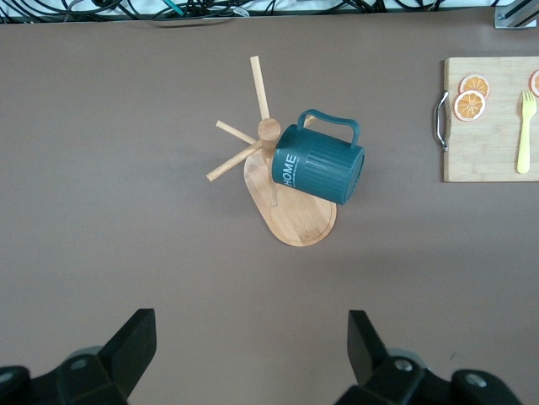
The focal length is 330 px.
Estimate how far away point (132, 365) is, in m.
0.128
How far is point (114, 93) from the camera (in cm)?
63.0
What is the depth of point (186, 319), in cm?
64.6
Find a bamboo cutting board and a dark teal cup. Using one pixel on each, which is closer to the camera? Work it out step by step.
Bamboo cutting board: at (482, 153), depth: about 62.8 cm
Dark teal cup: at (315, 164), depth: about 38.6 cm
Compare the depths: 38.6 < 62.8
Closer: dark teal cup
